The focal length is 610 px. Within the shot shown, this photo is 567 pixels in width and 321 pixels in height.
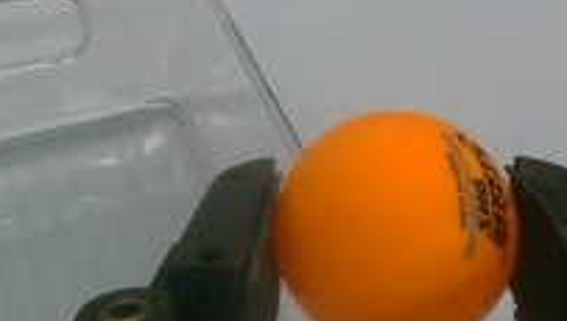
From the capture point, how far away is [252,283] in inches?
3.09

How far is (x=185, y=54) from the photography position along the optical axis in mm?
281

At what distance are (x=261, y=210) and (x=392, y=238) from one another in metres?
0.02

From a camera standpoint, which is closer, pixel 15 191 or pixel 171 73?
pixel 15 191

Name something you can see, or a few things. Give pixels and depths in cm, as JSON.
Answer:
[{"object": "held ball", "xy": [392, 235], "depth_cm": 7.3}]

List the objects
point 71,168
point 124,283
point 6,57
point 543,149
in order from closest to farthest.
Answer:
point 124,283 → point 71,168 → point 6,57 → point 543,149

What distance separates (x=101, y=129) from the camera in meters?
0.25

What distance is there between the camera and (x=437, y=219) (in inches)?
2.84

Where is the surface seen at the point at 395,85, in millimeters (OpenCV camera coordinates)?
(55, -37, 293)

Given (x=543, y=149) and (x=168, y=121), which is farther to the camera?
(x=543, y=149)

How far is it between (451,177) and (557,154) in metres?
0.24

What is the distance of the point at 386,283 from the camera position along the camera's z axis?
75 mm

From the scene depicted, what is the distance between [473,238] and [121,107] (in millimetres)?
211

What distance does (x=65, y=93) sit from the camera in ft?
0.85

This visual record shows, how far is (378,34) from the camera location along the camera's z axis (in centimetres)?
31.1

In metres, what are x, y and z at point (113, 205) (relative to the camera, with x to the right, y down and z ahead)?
(-0.064, 0.017, 0.236)

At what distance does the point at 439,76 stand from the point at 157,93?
137mm

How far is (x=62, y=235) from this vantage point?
22.6 centimetres
